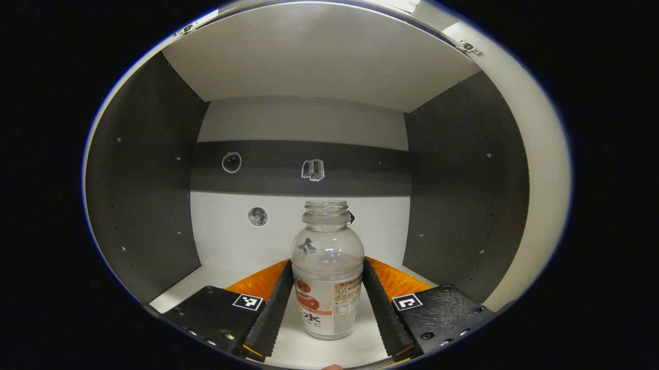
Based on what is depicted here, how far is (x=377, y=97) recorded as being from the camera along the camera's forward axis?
28.3 cm

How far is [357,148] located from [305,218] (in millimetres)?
228

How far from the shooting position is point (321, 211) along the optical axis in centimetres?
12.0

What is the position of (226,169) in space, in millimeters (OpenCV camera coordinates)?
(-188, -37, 262)

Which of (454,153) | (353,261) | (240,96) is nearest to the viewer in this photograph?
(353,261)

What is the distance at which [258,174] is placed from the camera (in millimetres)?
274

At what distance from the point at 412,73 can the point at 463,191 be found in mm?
234

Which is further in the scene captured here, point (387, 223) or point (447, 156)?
point (387, 223)

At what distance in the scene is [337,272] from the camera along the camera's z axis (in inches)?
4.04

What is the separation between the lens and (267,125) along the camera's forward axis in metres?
0.28

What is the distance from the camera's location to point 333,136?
303mm

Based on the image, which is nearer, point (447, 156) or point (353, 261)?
point (353, 261)

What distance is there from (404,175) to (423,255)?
7.81 inches

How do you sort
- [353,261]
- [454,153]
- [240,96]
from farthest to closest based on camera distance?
[240,96], [454,153], [353,261]

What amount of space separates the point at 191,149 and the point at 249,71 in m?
0.20

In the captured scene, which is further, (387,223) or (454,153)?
(387,223)

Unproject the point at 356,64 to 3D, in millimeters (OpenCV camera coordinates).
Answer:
(43, -219, 186)

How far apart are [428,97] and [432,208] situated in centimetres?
25.5

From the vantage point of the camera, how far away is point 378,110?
0.32m

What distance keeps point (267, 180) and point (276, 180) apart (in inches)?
0.63

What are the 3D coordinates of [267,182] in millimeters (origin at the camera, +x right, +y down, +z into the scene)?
(-107, -10, 278)

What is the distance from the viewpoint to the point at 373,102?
305 mm

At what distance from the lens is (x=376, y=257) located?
1.063 feet
